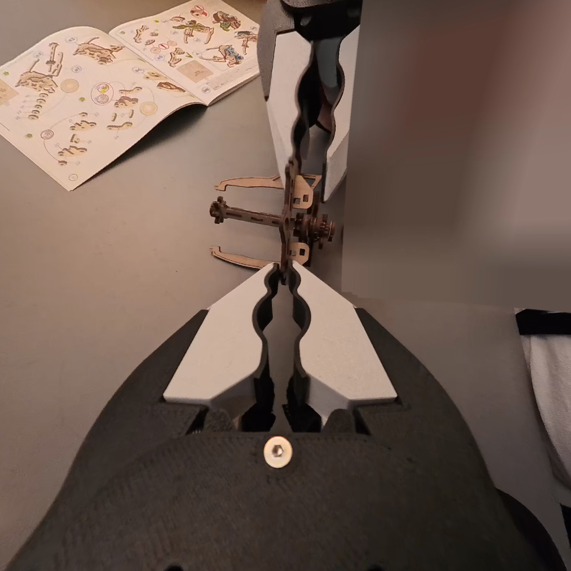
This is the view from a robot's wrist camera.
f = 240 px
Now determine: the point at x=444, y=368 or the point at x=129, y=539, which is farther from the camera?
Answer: The point at x=444, y=368
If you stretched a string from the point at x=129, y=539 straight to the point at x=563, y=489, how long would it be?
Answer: 27.7 cm
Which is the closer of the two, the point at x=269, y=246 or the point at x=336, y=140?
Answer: The point at x=336, y=140
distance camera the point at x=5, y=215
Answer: 17.4 cm
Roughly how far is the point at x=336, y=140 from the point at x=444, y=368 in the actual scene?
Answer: 18.0 cm
